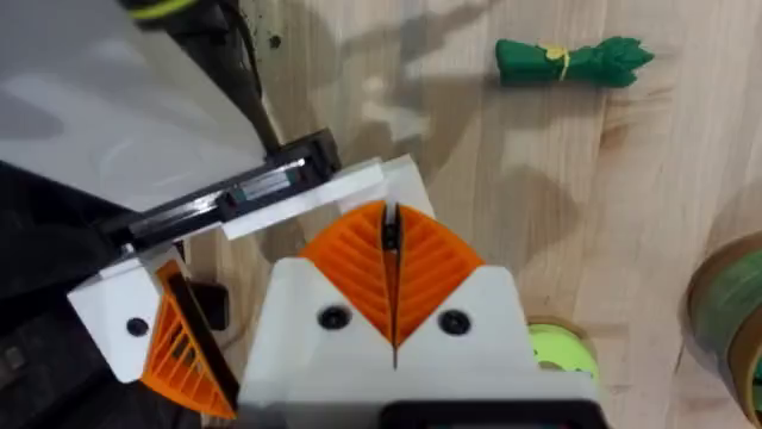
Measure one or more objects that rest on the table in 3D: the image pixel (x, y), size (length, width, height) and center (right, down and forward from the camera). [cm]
1. green bundle: [612, 62], [9.9, 3.2, 2.9], [13.2, -10.9, 30.8] cm

